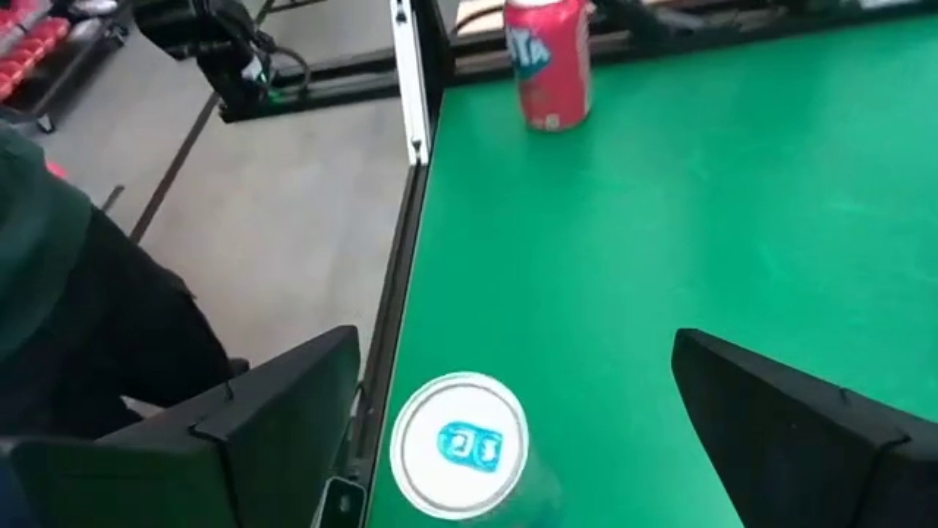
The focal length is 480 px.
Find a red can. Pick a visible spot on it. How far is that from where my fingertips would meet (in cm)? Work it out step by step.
Where the fingertips would meet: at (519, 346), depth ≈ 10.9 cm
Red can: at (545, 22), depth ≈ 34.9 cm
Forward = object depth - fingertip depth = 34.9 - 10.9 = 24.0 cm
Right of the fingertips ≈ 4.3 cm
Down from the fingertips ≈ -19.8 cm
Total distance = √(forward² + right² + down²) = √(24.0² + 4.3² + (-19.8)²) = 31.4 cm
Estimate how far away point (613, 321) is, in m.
0.325
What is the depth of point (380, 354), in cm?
35.3
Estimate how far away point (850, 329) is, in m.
0.287
